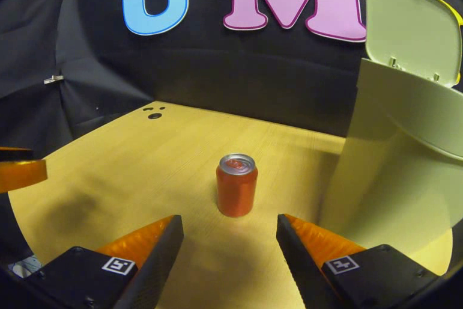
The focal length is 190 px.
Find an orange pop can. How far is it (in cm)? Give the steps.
Position in the image: (235, 171)
Edges: (217, 185), (255, 185)
Size in pixels = 255 - 217 = 38 px
Physical size ~ 5.7 cm
Depth = focal length * physical size / size in pixels = 190 * 5.7 / 38 = 28.5 cm
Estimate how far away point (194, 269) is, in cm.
22.0
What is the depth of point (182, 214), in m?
0.321
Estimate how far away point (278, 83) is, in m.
0.512
